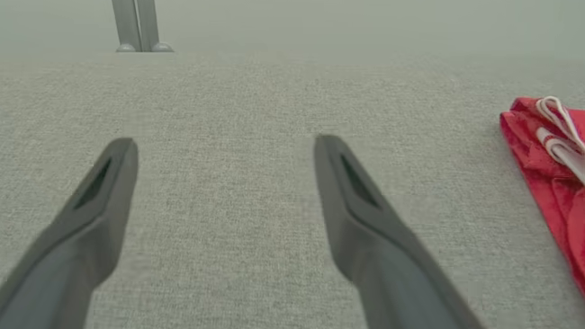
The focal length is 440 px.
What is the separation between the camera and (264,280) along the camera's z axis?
0.221m

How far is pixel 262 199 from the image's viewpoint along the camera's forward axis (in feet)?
0.856

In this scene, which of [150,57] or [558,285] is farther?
[150,57]

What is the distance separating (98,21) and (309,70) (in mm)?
496

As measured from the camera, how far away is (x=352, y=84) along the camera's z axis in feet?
1.263

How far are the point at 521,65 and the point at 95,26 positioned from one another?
639 mm

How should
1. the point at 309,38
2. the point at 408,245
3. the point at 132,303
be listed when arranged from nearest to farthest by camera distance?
the point at 408,245 → the point at 132,303 → the point at 309,38

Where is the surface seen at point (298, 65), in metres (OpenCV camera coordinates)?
(0.006, -0.094, 0.422)

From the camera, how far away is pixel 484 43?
2.635 feet

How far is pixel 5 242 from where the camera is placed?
0.219m

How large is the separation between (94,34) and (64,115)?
0.494 meters

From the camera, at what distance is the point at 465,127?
0.341 metres

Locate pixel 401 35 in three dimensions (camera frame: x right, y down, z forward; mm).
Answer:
(185, -222, 784)

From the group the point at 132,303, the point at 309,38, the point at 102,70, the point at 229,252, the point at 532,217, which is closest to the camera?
the point at 132,303

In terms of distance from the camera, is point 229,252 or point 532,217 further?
point 532,217

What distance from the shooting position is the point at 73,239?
75 mm

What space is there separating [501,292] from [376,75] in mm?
223

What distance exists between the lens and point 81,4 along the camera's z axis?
0.695 metres

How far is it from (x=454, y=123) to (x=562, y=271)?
5.05 inches

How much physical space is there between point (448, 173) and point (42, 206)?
0.245 metres

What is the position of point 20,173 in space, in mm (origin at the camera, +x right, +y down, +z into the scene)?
(-173, 7, 259)

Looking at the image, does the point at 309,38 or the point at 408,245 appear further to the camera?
the point at 309,38

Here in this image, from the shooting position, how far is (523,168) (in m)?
0.301
